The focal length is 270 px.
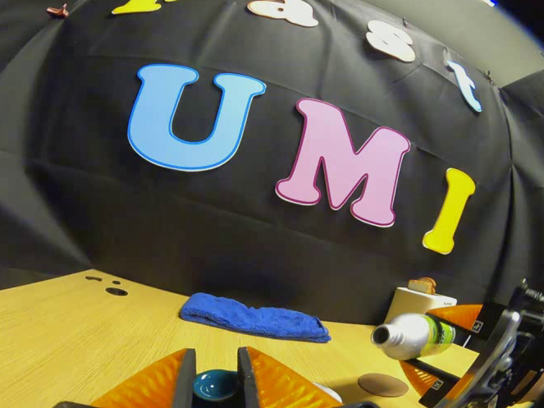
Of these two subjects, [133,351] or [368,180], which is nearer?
[133,351]

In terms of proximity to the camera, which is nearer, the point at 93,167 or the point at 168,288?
the point at 93,167

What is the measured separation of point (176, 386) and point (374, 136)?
828 millimetres

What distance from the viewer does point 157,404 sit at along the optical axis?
0.06m

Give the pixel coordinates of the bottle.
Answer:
(408, 335)

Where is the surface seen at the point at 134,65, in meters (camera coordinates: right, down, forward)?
(-0.368, -0.477, 0.595)

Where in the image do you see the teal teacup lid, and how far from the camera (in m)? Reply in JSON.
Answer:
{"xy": [216, 390], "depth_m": 0.092}

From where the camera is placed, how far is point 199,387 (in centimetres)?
9.1

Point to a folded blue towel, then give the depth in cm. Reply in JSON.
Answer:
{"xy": [255, 317], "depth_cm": 58.4}

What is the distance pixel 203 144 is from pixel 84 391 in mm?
632

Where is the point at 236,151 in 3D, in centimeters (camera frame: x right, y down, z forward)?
(-8.7, -15.5, 67.2)

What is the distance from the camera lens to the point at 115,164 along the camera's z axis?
601 millimetres

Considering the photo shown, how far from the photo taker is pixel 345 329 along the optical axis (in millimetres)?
676

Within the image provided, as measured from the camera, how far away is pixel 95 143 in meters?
0.58

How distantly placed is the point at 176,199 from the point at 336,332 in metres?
0.59

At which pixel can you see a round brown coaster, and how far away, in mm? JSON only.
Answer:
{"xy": [382, 384], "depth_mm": 317}

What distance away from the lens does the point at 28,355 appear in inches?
5.75

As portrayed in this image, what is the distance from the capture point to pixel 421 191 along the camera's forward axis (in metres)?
0.78

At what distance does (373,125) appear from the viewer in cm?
76.4

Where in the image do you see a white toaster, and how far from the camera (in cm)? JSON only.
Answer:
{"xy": [420, 298], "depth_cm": 64.7}

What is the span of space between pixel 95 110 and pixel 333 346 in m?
0.91

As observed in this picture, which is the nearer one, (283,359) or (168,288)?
(283,359)
